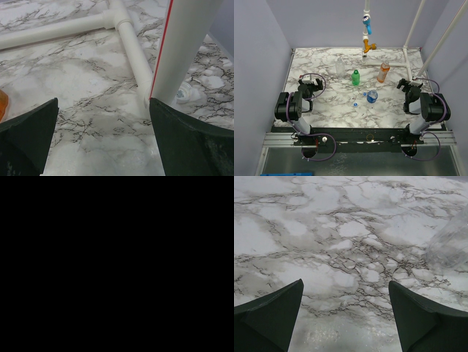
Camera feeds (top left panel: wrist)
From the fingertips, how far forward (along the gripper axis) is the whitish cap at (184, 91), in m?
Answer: 0.04 metres
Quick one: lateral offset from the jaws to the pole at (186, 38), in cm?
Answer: Right 5 centimetres
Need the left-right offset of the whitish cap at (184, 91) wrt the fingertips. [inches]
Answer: Right 4 inches
